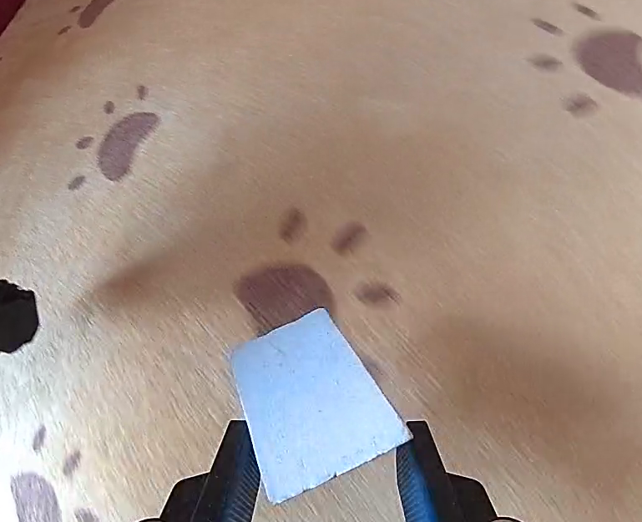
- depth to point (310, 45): 25 cm
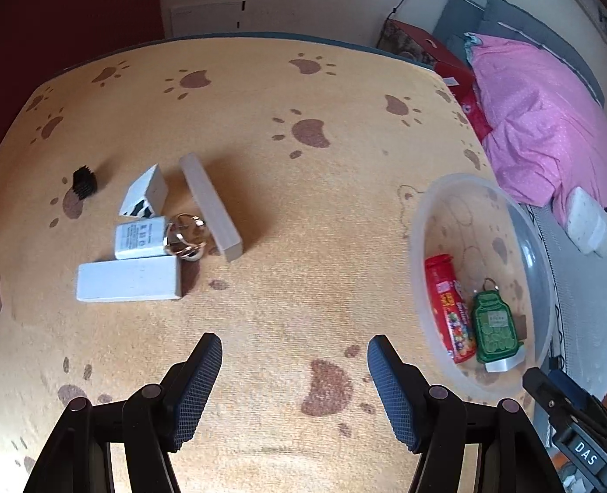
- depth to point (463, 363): 20 cm
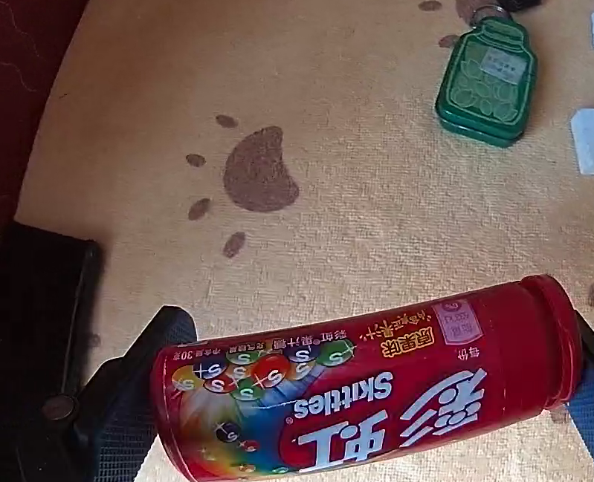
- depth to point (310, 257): 21 cm
